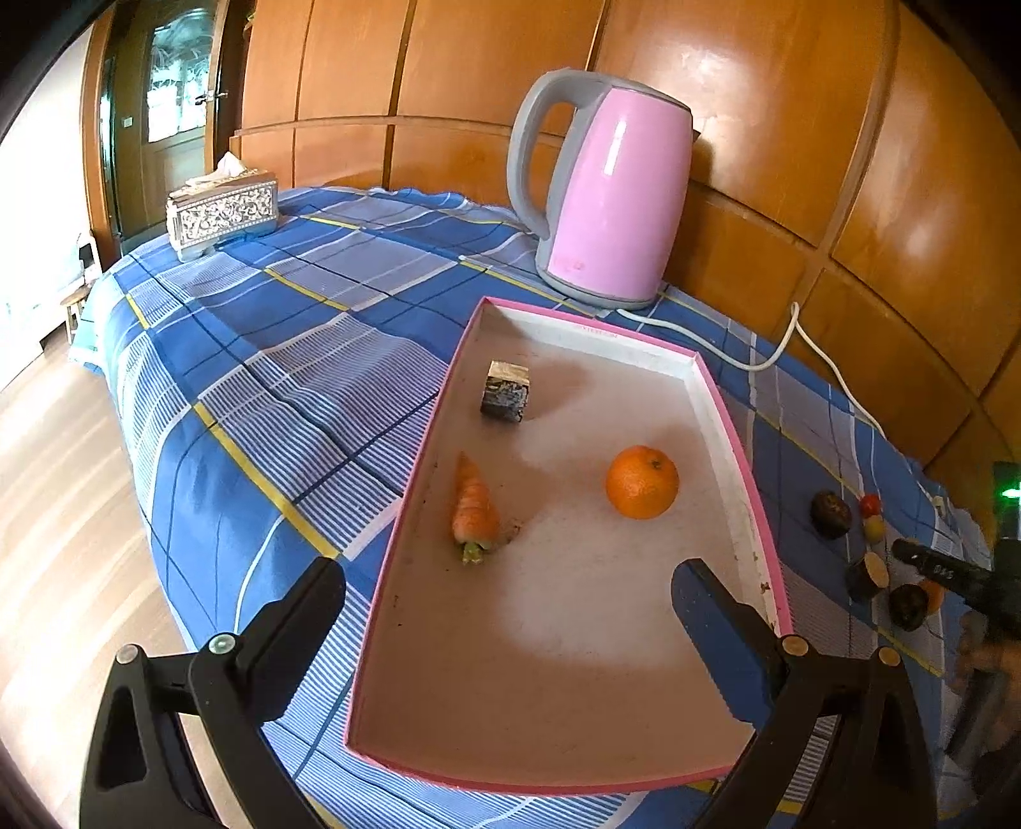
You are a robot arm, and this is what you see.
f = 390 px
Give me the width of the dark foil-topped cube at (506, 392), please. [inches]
Close to 1.0 in.

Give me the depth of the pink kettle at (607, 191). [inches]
Roughly 11.8 in from the viewpoint.

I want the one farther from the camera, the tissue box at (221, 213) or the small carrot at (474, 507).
The tissue box.

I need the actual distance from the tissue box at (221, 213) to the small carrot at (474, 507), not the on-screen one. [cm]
My estimate is 54.0 cm.

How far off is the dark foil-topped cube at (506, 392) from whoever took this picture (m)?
It's 0.216 m away.

